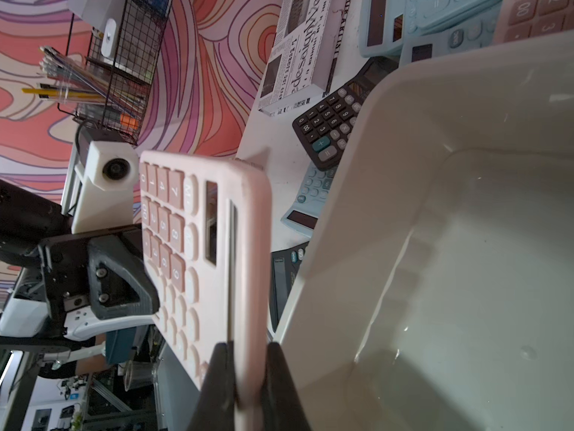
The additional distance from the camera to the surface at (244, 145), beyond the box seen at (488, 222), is 44 cm.
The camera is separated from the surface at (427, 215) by 26 cm.
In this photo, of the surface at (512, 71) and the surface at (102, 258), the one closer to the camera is the surface at (512, 71).
